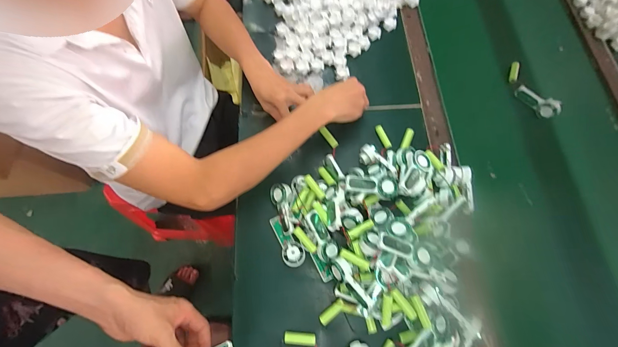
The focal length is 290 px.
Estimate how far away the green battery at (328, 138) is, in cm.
60.8
